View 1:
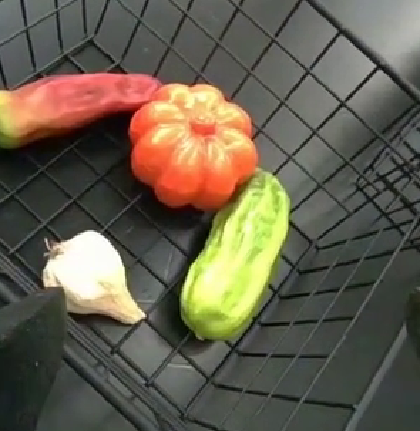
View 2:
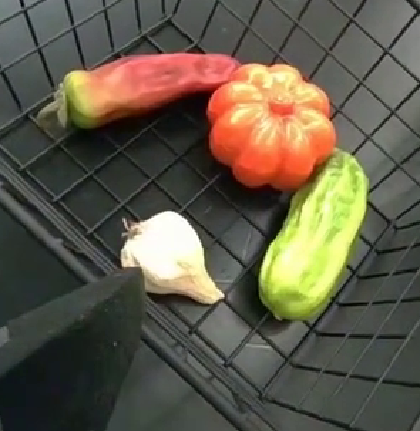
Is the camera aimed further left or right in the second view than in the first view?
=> left
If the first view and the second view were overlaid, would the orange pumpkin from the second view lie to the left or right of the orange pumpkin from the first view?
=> right
